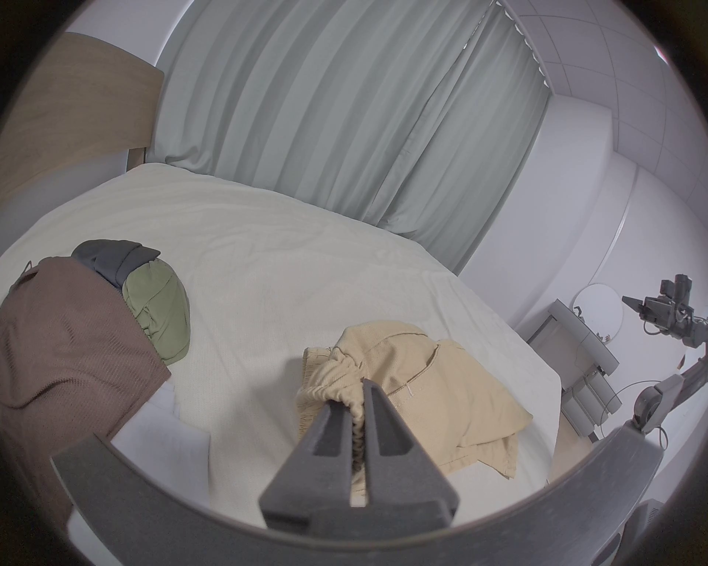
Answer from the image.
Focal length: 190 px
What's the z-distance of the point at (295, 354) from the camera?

approx. 0.248 metres

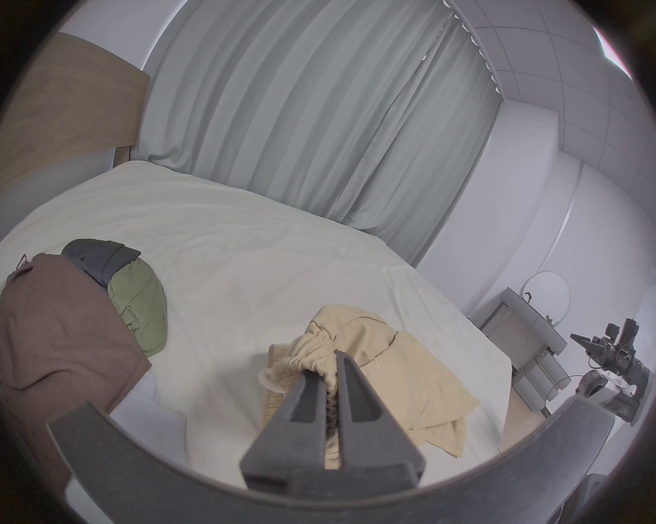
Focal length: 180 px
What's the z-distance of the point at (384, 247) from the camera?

approx. 1.385 metres

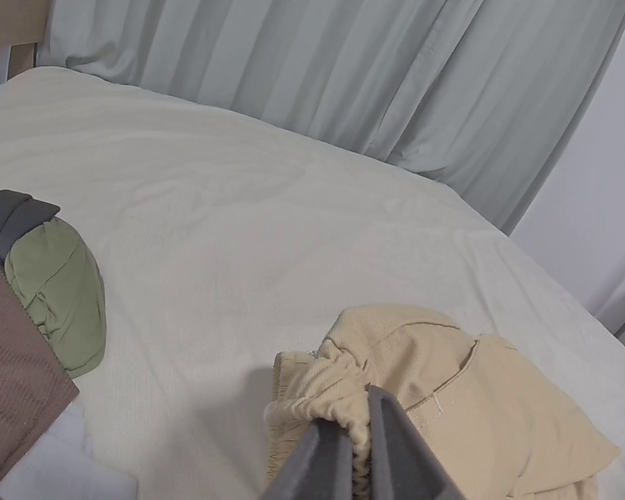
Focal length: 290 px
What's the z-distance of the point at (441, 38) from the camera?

approx. 0.969 metres

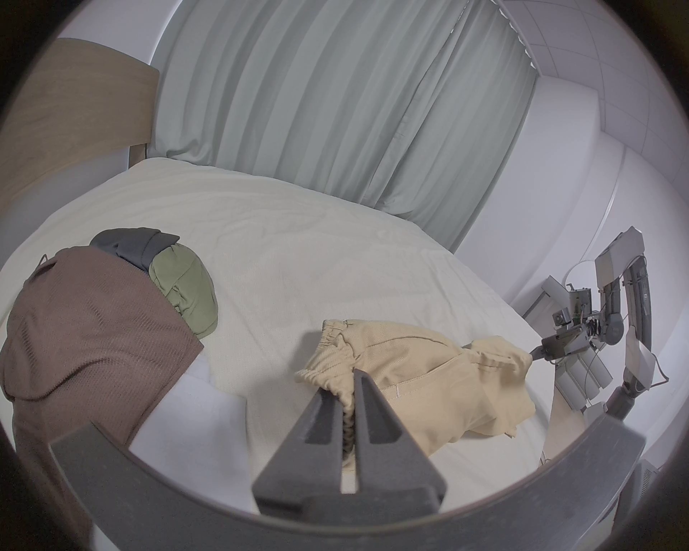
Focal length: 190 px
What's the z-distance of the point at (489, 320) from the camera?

approx. 0.520 metres

